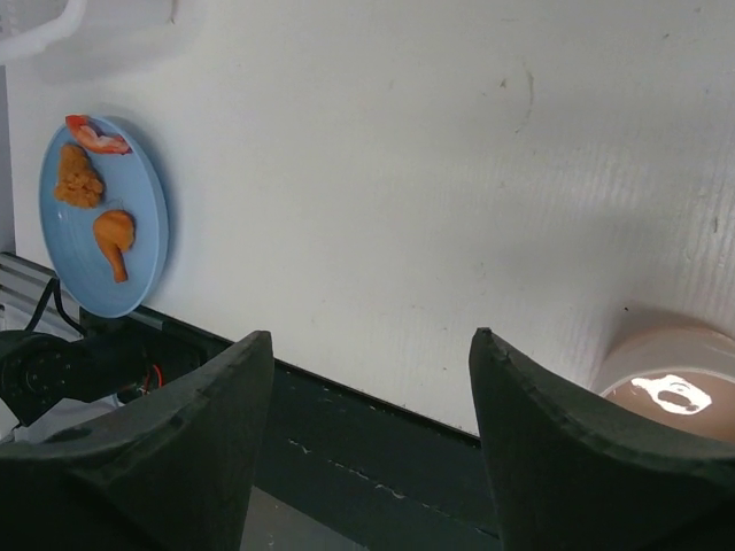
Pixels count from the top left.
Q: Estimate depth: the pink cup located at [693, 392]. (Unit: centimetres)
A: 26.9 centimetres or so.
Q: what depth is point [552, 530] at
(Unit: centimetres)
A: Around 8.0 centimetres.
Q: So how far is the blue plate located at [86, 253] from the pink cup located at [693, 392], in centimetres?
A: My estimate is 56.2 centimetres.
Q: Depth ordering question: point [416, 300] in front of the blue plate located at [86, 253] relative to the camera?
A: Yes.
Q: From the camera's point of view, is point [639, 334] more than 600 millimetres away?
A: No.
